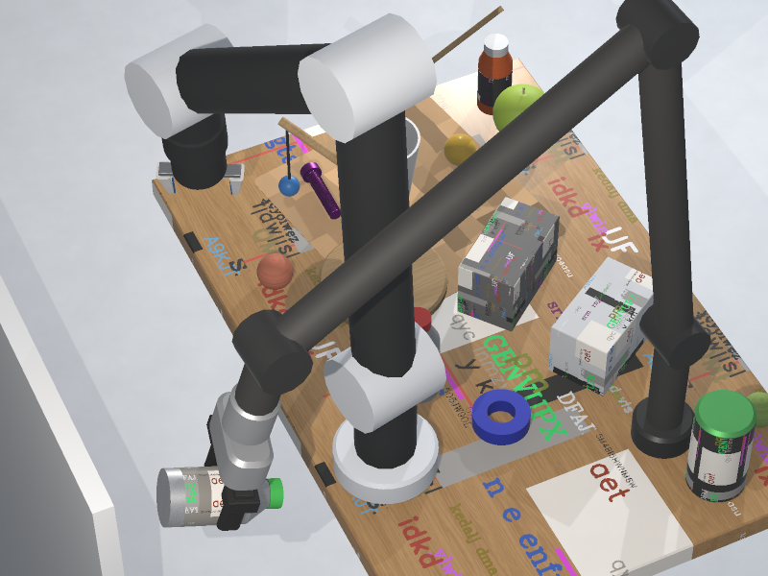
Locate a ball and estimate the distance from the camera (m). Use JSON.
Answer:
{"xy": [459, 149], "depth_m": 2.962}

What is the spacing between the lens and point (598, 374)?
2725 millimetres

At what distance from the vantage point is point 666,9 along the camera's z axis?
2.19 metres

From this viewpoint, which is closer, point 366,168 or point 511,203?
point 366,168

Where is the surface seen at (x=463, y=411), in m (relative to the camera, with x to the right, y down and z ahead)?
(0.089, 0.139, 2.734)

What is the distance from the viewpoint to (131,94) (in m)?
2.56

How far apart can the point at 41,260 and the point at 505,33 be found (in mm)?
923

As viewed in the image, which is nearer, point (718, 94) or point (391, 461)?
point (391, 461)

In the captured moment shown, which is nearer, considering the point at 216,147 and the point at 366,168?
the point at 366,168

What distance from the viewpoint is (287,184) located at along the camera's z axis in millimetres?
2813

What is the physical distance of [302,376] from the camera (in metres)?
2.20

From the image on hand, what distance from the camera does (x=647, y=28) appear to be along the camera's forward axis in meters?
2.18

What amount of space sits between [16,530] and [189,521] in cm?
39.6

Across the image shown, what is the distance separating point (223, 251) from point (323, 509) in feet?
2.41

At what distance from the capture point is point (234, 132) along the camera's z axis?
4.05 m

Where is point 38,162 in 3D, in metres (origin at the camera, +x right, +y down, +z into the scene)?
(-0.570, -0.207, 4.002)

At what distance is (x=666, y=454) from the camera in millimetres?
2677

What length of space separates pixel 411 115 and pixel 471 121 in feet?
0.25
